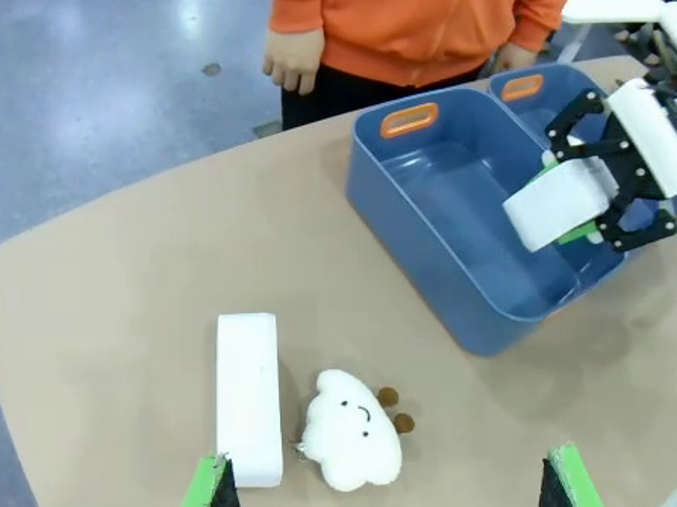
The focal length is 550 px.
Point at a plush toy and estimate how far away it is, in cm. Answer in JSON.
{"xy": [350, 436], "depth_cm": 43.6}
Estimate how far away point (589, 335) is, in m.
0.60
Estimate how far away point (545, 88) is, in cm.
71.9
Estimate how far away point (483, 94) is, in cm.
61.0
